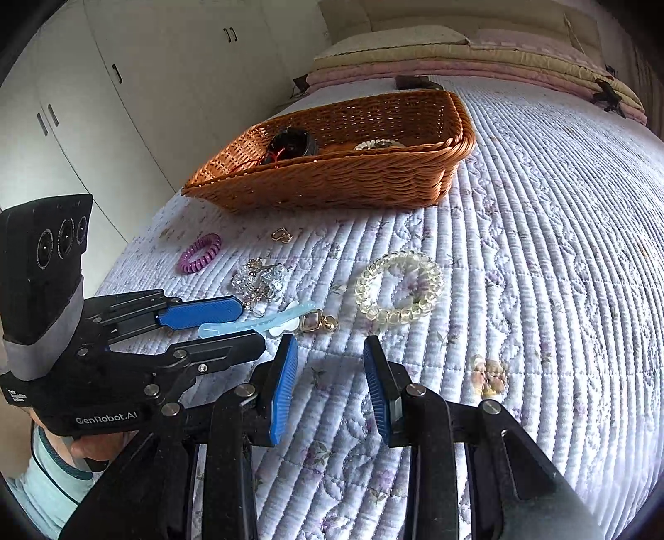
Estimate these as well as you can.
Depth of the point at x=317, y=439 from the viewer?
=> 10.8cm
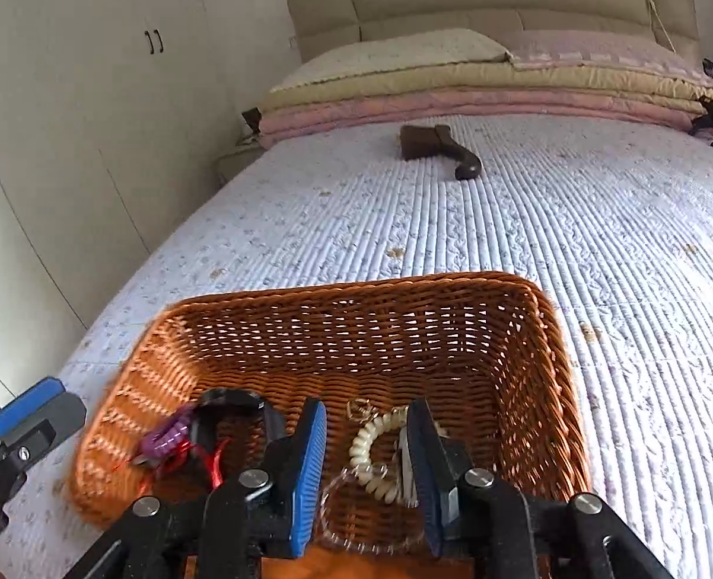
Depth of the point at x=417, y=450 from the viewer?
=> 9.5cm
